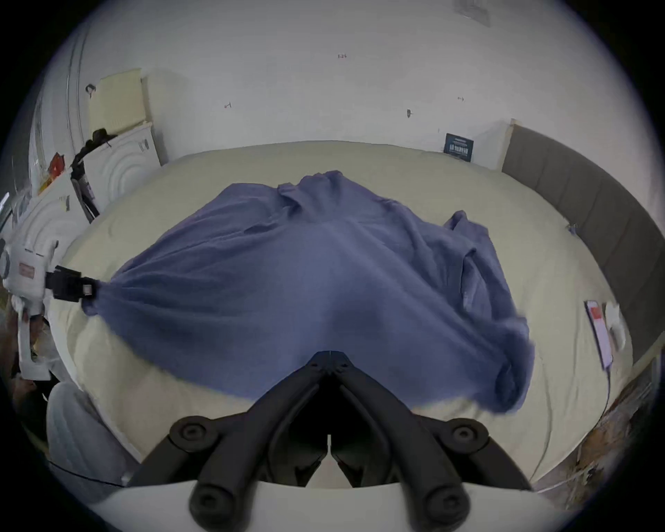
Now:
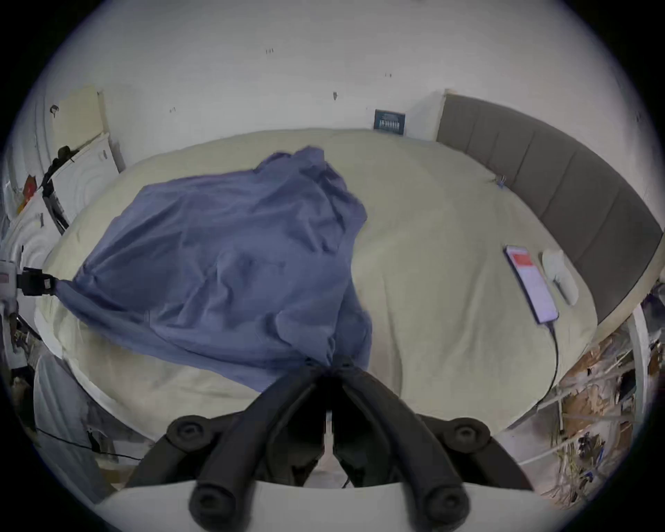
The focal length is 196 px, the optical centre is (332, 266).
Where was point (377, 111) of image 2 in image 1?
[449, 135]
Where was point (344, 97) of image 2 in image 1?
[416, 116]
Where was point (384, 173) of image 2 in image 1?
[496, 217]
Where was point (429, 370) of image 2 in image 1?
[559, 421]
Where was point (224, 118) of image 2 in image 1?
[286, 121]
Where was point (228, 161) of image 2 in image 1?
[313, 171]
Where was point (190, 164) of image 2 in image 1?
[258, 167]
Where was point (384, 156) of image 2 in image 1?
[482, 192]
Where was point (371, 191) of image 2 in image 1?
[499, 240]
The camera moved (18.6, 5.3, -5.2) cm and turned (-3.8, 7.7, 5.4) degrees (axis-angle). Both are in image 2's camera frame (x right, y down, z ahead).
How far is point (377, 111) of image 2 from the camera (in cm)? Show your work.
Same point in image 1: (449, 135)
Lens distortion: too large to triangulate
Depth by eye ≈ 83.8 cm
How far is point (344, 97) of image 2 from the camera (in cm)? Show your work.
Same point in image 1: (416, 116)
Lens distortion: too large to triangulate
Depth by eye ≈ 78.2 cm
